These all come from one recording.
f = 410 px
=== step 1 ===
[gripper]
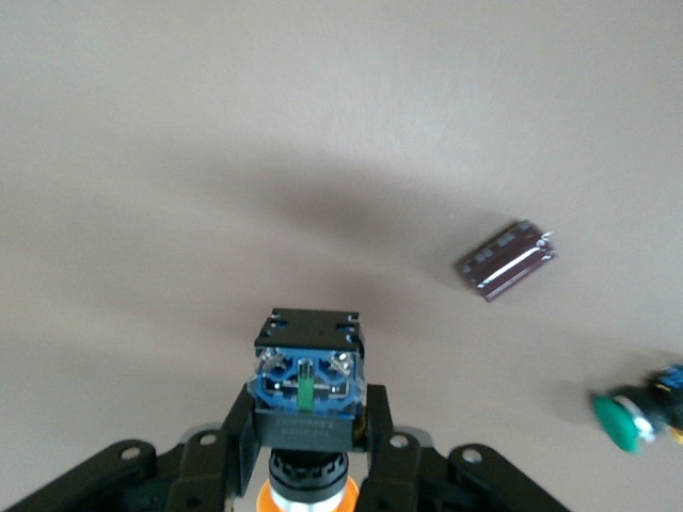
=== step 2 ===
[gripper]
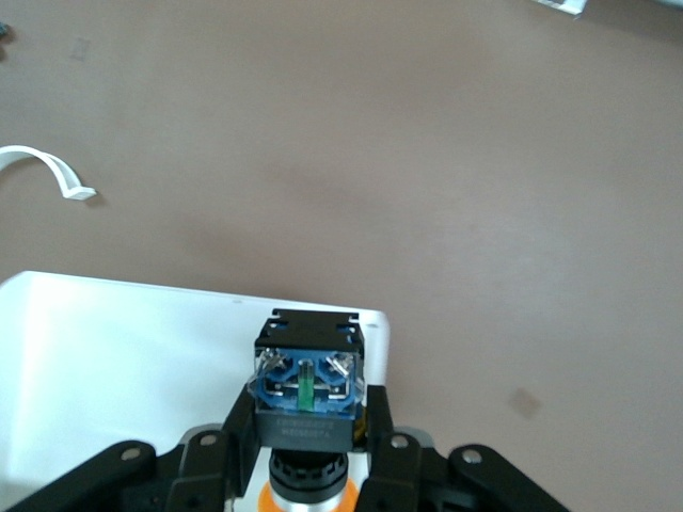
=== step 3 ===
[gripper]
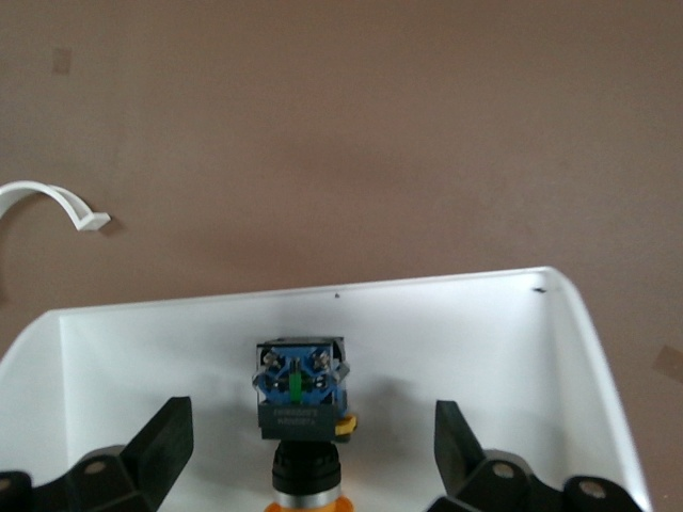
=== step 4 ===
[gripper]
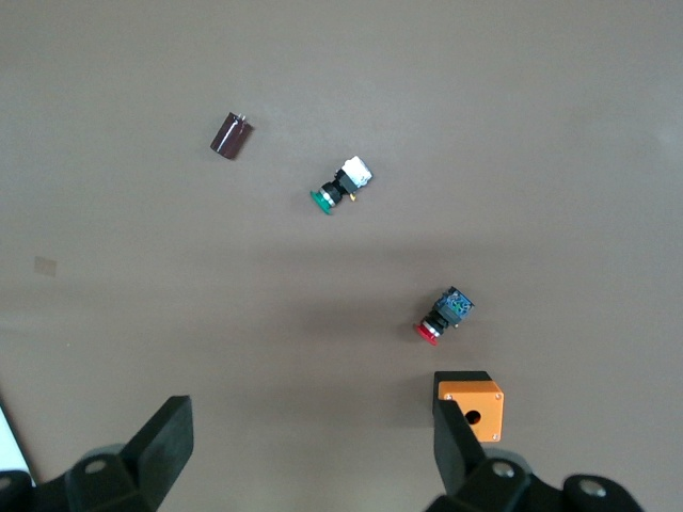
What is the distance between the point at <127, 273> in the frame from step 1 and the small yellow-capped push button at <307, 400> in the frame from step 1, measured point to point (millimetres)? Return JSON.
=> {"answer_mm": 219}
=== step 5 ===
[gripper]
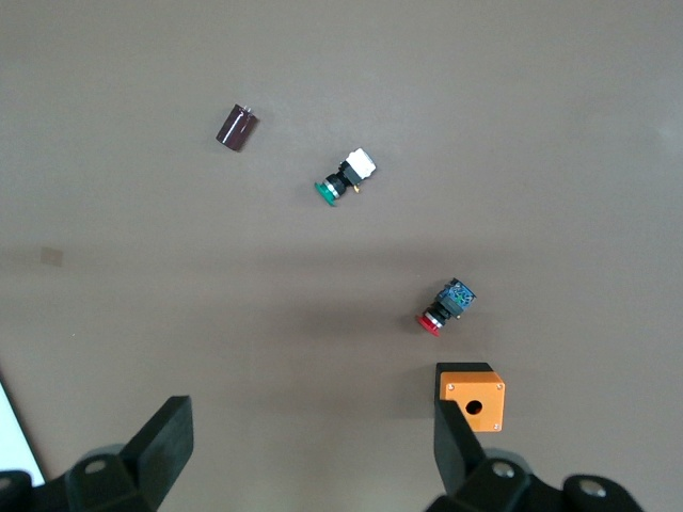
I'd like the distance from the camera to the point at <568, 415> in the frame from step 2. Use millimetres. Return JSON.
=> {"answer_mm": 439}
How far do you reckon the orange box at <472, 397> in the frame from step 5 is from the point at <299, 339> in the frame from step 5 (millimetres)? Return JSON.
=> {"answer_mm": 247}
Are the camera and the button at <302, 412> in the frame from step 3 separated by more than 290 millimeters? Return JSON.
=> {"answer": false}
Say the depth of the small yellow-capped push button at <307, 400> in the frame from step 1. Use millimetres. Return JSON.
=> {"answer_mm": 132}
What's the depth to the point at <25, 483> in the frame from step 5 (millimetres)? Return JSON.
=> {"answer_mm": 120}
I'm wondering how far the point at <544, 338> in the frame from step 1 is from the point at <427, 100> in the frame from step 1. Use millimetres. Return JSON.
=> {"answer_mm": 182}
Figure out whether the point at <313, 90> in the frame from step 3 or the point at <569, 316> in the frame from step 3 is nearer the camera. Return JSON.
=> {"answer": "point at <569, 316> in the frame from step 3"}
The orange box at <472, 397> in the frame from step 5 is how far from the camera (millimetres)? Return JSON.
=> {"answer_mm": 539}
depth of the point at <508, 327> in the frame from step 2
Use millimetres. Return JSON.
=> {"answer_mm": 451}
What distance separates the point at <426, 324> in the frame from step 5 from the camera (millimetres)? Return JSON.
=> {"answer_mm": 558}
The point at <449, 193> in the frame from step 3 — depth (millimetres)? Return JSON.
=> {"answer_mm": 393}
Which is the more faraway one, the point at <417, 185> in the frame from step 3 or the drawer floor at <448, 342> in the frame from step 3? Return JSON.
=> {"answer": "point at <417, 185> in the frame from step 3"}
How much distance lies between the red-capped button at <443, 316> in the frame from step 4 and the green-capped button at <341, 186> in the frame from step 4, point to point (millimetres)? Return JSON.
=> {"answer_mm": 218}
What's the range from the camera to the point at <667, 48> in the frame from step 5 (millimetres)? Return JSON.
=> {"answer_mm": 516}
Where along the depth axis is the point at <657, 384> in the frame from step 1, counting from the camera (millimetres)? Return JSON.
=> {"answer_mm": 283}
